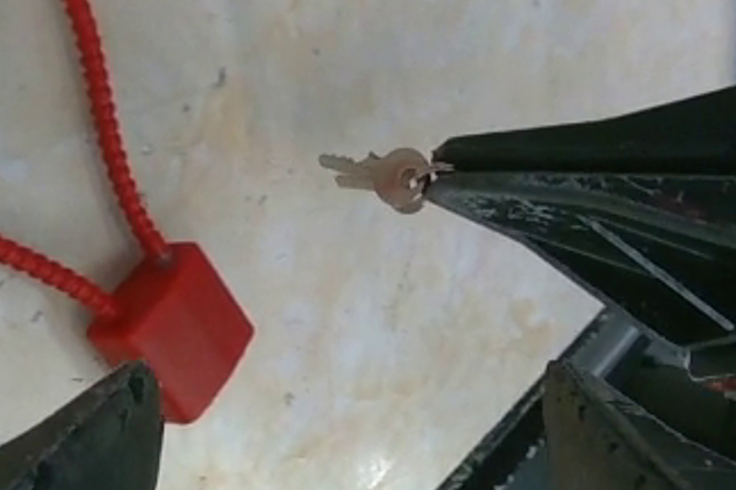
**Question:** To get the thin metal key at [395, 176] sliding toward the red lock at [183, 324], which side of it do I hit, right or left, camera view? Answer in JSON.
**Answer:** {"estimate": "right"}

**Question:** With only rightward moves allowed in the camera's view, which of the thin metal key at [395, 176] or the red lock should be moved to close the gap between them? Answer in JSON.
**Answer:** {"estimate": "the red lock"}

